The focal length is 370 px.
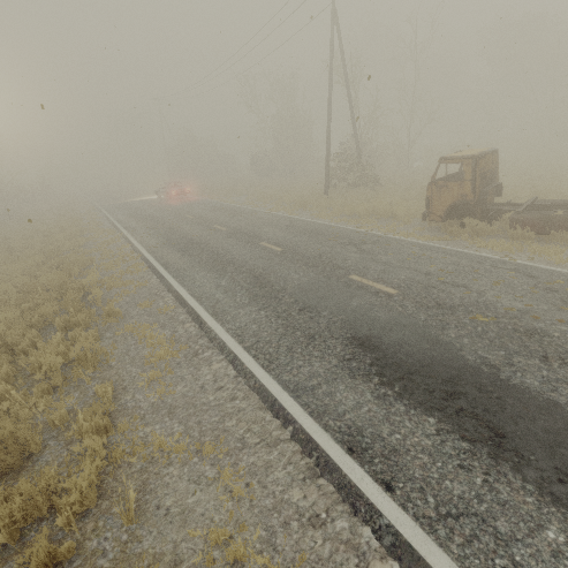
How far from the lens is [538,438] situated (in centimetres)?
431

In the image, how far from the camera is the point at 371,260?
33.7ft

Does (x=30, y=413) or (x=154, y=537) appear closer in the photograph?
(x=154, y=537)

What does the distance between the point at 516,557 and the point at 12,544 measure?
483 centimetres

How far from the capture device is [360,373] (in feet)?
18.9

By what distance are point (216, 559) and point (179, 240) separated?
1338cm

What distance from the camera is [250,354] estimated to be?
22.0 ft

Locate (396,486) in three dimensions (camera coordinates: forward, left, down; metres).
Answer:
(4.03, -1.15, 2.07)

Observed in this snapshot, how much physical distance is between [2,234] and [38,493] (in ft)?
79.1

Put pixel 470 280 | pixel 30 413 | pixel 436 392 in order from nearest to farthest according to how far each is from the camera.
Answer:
pixel 436 392, pixel 30 413, pixel 470 280

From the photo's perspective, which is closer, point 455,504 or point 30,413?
point 455,504

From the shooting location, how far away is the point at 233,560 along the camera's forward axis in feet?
12.1

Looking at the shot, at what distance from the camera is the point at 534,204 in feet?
41.1

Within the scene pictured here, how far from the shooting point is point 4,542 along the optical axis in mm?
3870

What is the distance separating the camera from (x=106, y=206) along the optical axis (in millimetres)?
32166

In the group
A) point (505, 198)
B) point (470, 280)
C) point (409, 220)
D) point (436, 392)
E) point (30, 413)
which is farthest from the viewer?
point (505, 198)

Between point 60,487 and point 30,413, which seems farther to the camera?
point 30,413

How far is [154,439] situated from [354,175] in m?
20.7

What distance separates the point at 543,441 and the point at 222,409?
157 inches

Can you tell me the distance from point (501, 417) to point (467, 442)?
2.04 feet

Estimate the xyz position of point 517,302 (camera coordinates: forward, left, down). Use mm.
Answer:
(7174, -4386, 317)

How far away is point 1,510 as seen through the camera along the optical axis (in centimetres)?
406

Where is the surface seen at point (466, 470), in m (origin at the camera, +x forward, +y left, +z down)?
(4.08, -1.88, 1.92)
